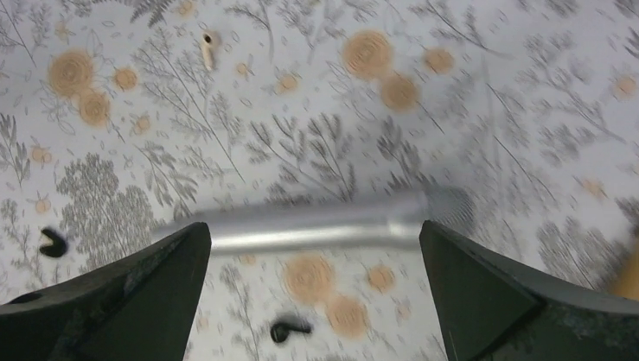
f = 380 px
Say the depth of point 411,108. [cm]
about 29 cm
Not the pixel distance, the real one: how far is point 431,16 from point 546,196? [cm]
about 16 cm
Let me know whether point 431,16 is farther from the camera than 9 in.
yes
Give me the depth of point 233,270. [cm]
about 30 cm
